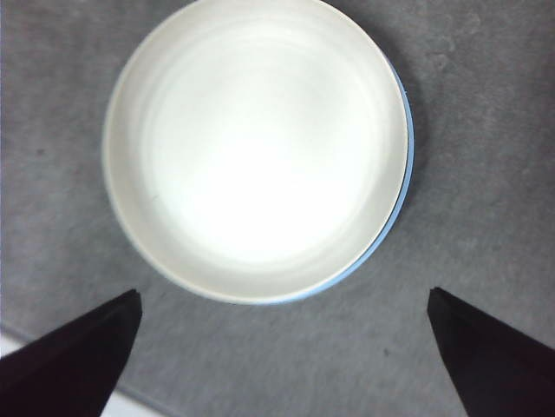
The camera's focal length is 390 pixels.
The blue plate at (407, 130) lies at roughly 23.9 centimetres from the camera.
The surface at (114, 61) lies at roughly 31.9 centimetres from the camera.
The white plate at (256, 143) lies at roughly 28.2 centimetres from the camera.
